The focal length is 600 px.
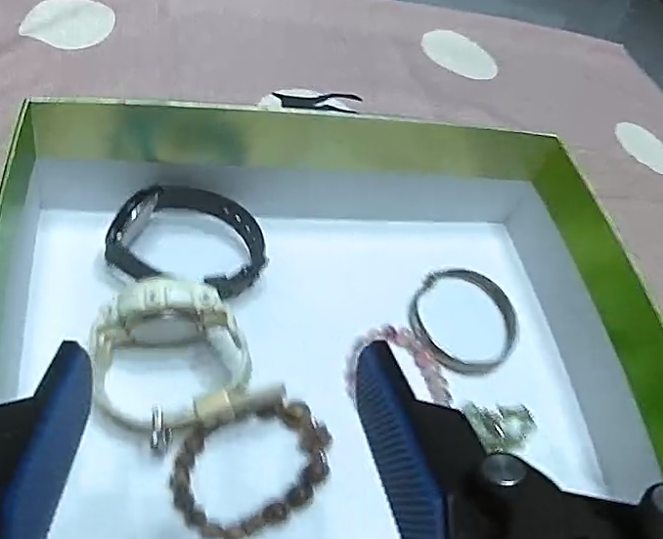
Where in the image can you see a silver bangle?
(462, 318)

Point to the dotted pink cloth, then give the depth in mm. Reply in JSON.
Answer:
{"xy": [320, 39], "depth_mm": 442}

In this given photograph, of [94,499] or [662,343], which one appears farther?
[662,343]

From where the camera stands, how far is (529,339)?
1.032ft

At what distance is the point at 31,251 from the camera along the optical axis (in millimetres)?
251

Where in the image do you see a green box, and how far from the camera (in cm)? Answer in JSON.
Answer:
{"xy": [594, 221], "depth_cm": 28.8}

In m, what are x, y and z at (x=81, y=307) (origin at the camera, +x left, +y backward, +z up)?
(0.110, -0.251, -0.019)

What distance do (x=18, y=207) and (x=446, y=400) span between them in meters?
0.207

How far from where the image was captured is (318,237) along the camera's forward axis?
316 millimetres

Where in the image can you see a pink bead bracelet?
(414, 346)

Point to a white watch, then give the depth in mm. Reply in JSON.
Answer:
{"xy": [168, 333], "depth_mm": 241}

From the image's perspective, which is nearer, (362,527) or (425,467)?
(425,467)

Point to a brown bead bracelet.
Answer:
[251,474]

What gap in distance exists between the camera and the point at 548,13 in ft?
5.909

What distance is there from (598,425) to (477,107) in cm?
26.3

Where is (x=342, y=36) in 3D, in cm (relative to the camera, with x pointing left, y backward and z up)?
(-1.3, -45.4, 18.4)

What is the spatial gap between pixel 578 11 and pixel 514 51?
1.726 meters

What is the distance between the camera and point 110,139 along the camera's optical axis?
24.9 centimetres

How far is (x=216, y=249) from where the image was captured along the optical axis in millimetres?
292

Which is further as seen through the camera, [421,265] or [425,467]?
[421,265]

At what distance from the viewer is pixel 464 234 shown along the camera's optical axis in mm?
348

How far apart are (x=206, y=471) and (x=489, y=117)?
33.6cm

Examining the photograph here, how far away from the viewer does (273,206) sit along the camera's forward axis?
0.305 metres
